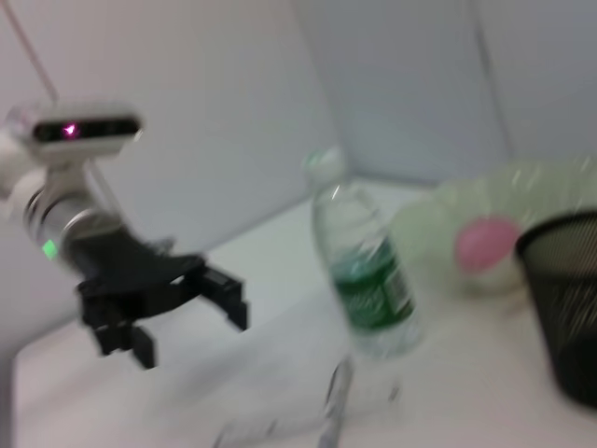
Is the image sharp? No, it's blurry.
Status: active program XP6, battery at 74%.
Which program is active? The active program is XP6.
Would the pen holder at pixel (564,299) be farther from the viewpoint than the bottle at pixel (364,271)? no
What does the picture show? A robot arm with a black gripper reaches over a white table holding a clear bottle with a green label, a dark mesh container, a pen-like object and a pink rounded object near a pale green item.
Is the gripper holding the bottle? No, it isn't.
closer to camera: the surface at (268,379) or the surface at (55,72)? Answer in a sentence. Of the surface at (55,72) and the surface at (268,379), the one nearer the lens is the surface at (268,379).
